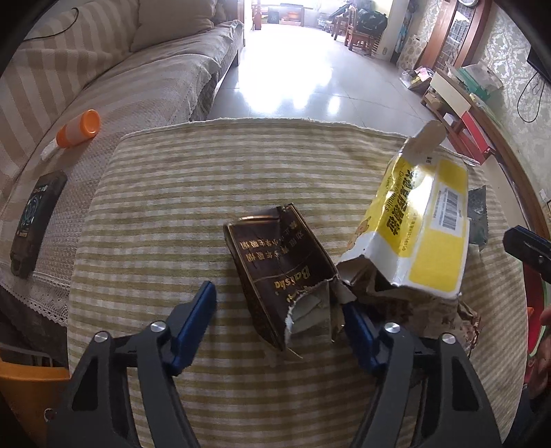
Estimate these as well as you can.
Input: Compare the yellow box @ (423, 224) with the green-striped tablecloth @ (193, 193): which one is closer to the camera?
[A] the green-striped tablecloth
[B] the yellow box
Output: B
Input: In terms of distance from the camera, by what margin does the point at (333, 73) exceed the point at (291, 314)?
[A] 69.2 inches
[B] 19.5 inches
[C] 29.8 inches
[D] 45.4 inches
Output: D
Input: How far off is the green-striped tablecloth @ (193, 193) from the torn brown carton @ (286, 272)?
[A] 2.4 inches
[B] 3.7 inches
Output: B
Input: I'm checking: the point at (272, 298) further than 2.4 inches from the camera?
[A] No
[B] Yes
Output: B
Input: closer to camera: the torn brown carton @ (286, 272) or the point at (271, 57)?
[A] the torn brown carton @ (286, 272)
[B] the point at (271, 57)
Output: A
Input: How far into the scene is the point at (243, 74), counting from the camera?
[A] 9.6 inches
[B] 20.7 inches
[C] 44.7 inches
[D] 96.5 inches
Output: C
